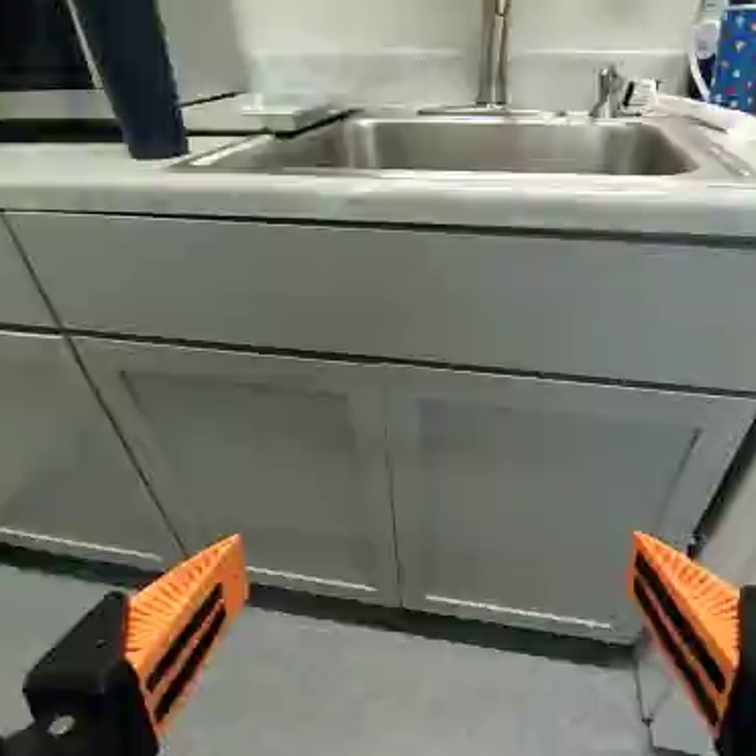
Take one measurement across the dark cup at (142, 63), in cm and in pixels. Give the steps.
Physical size ≈ 7.7 cm
Edge pixels: (99, 74), (168, 58)
Apparent size = √((168 - 99)² + (74 - 58)²) = 71 px
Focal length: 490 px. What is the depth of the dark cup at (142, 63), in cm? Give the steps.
Depth = focal length · physical size / apparent size = 490 · 7.7 / 71 = 53.1 cm
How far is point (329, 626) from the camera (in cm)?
97.3
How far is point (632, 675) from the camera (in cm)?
88.9
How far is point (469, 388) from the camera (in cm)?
59.8
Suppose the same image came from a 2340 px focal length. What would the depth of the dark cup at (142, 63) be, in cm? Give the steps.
Depth = focal length · physical size / apparent size = 2340 · 7.7 / 71 = 253.8 cm
